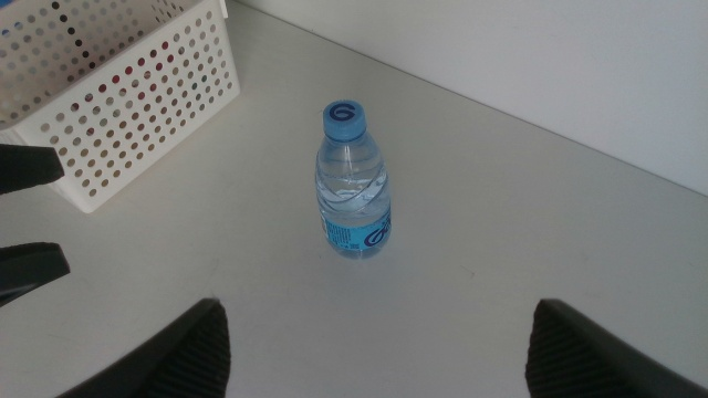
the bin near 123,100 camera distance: 497 mm.
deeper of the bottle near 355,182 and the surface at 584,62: The surface at 584,62.
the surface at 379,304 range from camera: 458 mm.
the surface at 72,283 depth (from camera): 496 mm.
